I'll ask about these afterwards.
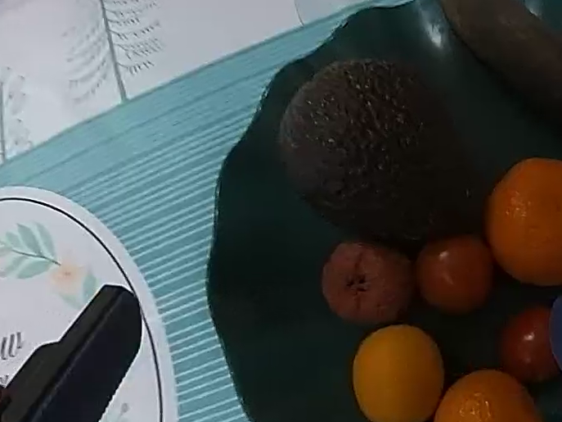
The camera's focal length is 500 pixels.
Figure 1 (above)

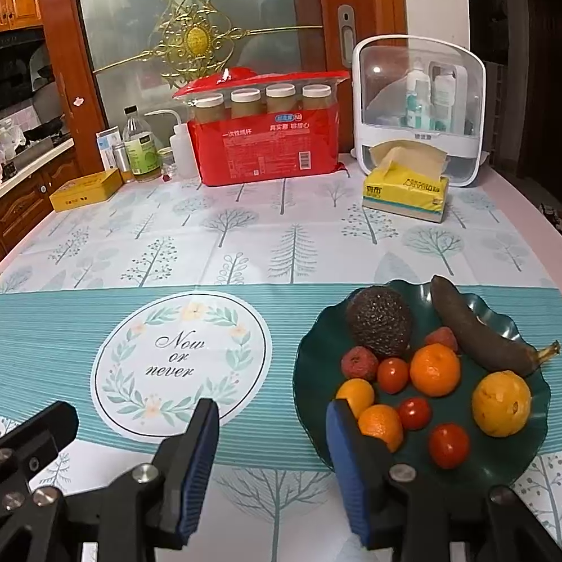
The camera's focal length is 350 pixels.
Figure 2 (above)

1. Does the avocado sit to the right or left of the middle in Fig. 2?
right
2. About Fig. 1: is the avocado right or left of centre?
right
